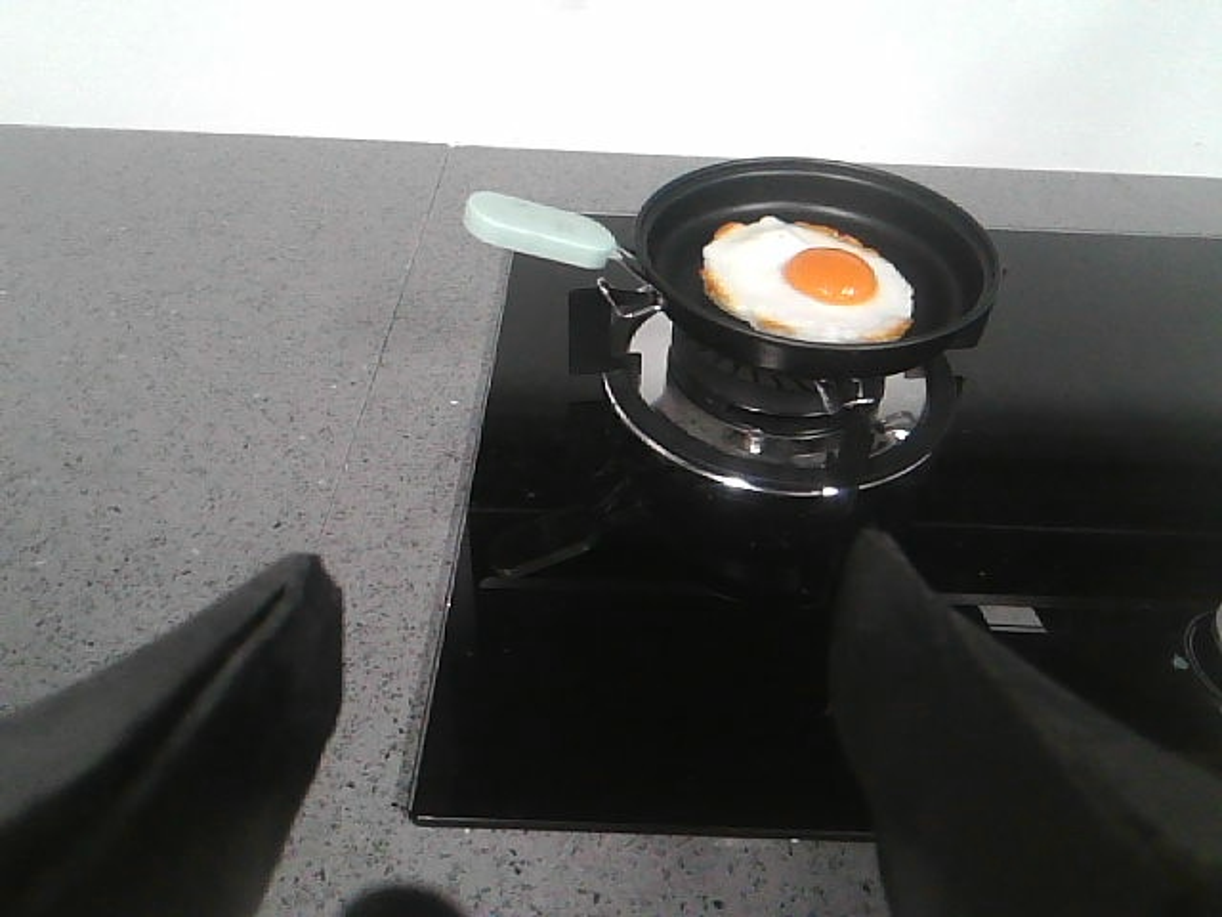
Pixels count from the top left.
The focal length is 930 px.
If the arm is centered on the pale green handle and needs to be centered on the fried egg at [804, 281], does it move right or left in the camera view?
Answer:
Right.
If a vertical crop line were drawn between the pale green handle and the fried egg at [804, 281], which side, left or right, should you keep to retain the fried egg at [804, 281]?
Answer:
Right.
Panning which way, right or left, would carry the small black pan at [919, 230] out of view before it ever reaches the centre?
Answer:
Left.
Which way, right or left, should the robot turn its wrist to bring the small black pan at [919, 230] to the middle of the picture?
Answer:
Right.
